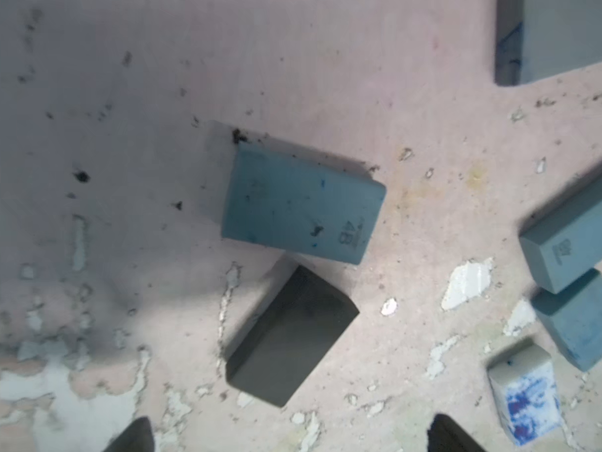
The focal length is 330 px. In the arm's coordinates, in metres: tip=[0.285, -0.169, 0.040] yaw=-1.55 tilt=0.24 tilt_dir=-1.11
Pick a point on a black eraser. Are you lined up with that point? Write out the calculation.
Black eraser: at (289, 335)
Going straight down, the gripper lands at: (279, 376)
Error right in the picture ≈ 0.003 m
Error up in the picture ≈ 0.014 m
Picture right, in the arm's axes = (cos(yaw), sin(yaw)) = (cos(-1.55), sin(-1.55)) = (0.021, -1.000)
Picture up, in the arm's axes = (-sin(yaw), cos(yaw)) = (1.000, 0.021)
Move = error right · picture right + error up · picture up = 0.003 · (0.021, -1.000) + 0.014 · (1.000, 0.021) = (0.014, -0.003) m
New position = tip + move = (0.285, -0.169) + (0.014, -0.003) = (0.299, -0.172) m
Distance to move = √(0.014² + (-0.003)²) = 0.014 m
Lined up (within 0.02 m)? 0.014 < 0.02, so yes
